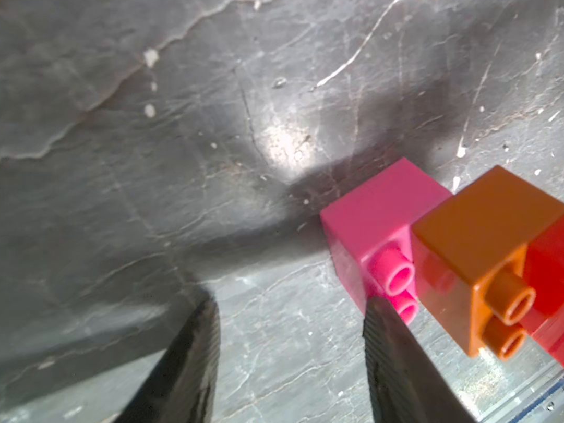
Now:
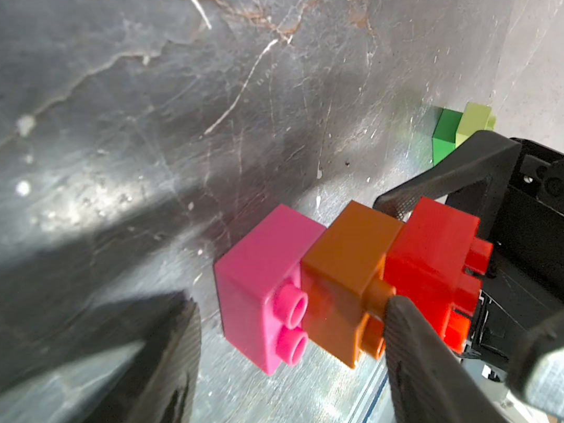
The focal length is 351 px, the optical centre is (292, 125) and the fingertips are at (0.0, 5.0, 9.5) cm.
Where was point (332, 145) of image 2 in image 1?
[484, 121]
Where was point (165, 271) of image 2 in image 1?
[269, 210]
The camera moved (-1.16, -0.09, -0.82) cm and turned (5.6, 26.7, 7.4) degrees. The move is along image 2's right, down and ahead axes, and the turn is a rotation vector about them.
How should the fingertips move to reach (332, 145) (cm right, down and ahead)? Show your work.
In image 1: (484, 121)
Lens distortion: small
With the camera's turn undone = (484, 121) rotated by (-5.6, -26.7, -7.4) degrees = (305, 142)
Shift in x = 305 − 332 = -27 px
Pixels from centre = 305 − 292 = 13 px
Depth = (focal length × move right − pixels from centre × move ahead) ÷ shift = (351 × (-1.16) − 13 × (-0.82)) ÷ (-27) = (-407.16 − (-10.66)) ÷ (-27) = -396.5 ÷ (-27) = 14.7 cm
Right of the camera = (x − centre x) × depth ÷ focal length = (332 − 292) × 14.7 ÷ 351 = 1.7 cm
Down from the camera = (y − centre y) × depth ÷ focal length = (145 − 125) × 14.7 ÷ 351 = 0.8 cm
Offset = (right, down, depth) − fingertips = (1.7, 0.8, 14.7) − (0.0, 5.0, 9.5) = (1.7, -4.2, 5.2) cm
Between the fingers? no
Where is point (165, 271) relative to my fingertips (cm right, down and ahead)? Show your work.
In image 1: (269, 210)
Lens distortion: small
With the camera's turn undone = (269, 210) rotated by (-5.6, -26.7, -7.4) degrees = (99, 279)
Shift in x = 99 − 165 = -66 px
Pixels from centre = 99 − 292 = -193 px
Depth = (focal length × move right − pixels from centre × move ahead) ÷ shift = (351 × (-1.16) − (-193) × (-0.82)) ÷ (-66) = (-407.16 − 158.26) ÷ (-66) = -565.42 ÷ (-66) = 8.6 cm
Right of the camera ≈ -3.1 cm
Down from the camera ≈ 3.3 cm
Offset = (right, down, depth) − fingertips = (-3.1, 3.3, 8.6) − (0.0, 5.0, 9.5) = (-3.1, -1.7, -0.9) cm
Between the fingers? no
